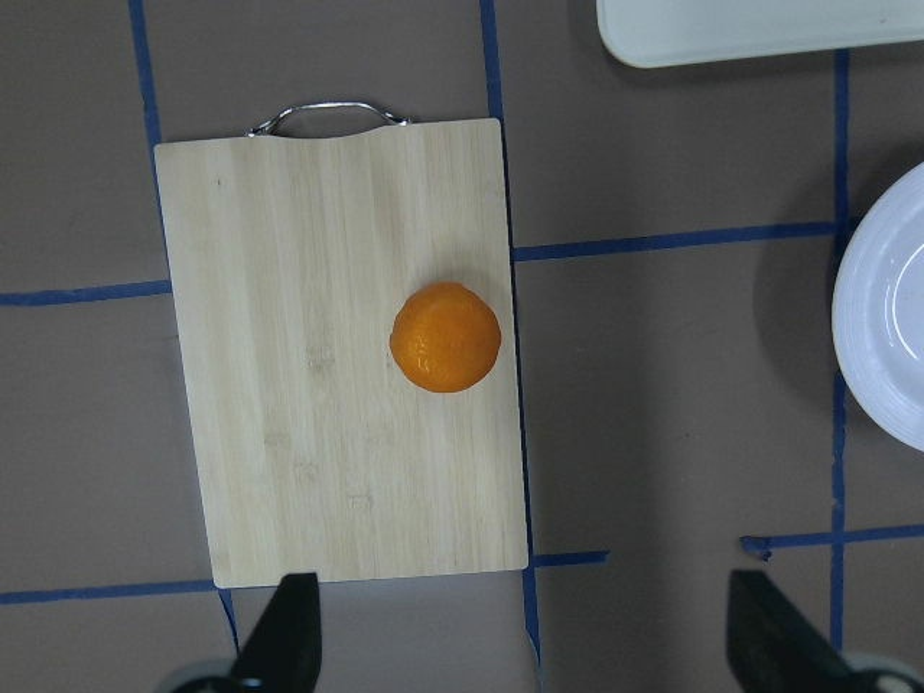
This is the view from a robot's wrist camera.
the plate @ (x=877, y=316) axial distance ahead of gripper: 0.32 metres.
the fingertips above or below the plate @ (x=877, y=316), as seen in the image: Below.
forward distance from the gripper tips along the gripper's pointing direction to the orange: 0.26 metres.
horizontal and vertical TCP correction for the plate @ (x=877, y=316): Right: 0.27 metres and up: 0.04 metres.
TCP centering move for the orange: Left: 0.03 metres and up: 0.03 metres.
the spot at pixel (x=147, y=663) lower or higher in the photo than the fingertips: Lower.
